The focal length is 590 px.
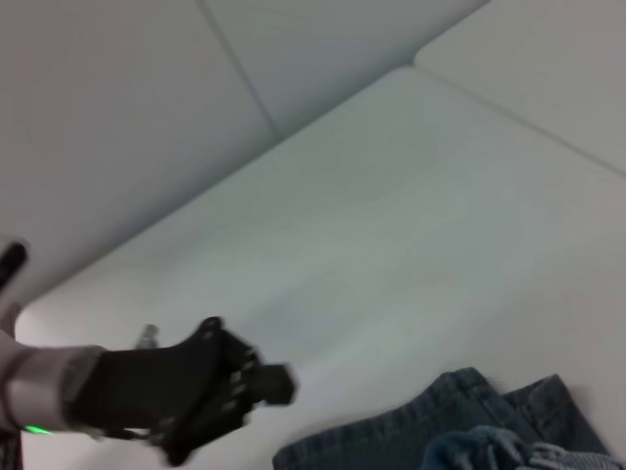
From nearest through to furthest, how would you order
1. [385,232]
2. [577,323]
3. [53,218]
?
1. [577,323]
2. [385,232]
3. [53,218]

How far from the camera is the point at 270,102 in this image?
76.5 centimetres

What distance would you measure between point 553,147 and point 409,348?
24.4 cm

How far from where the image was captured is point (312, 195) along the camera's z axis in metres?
0.66

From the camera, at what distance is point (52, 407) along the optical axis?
35.6 centimetres

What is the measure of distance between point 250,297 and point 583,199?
0.31 meters

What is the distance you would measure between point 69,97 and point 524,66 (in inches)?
19.81

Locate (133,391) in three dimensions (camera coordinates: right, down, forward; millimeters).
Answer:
(-109, 91, 351)

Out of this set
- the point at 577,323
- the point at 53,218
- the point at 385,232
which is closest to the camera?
the point at 577,323

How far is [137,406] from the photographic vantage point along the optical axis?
0.34 meters

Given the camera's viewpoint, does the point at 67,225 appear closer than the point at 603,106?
No

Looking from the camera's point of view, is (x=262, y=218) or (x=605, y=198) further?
(x=262, y=218)

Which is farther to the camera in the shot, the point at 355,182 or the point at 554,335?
the point at 355,182

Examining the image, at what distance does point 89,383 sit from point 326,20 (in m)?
0.54

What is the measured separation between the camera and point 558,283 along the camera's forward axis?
0.46 meters

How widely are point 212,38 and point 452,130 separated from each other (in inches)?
11.58

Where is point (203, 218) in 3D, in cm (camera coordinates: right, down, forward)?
(-13.8, -2.1, 70.5)

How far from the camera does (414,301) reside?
501 millimetres

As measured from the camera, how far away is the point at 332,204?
631 millimetres

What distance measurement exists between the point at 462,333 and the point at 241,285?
23.7cm

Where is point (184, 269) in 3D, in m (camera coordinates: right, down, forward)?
(-0.149, 0.037, 0.653)

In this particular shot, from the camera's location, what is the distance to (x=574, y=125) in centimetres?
56.9

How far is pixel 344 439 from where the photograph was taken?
0.43 meters
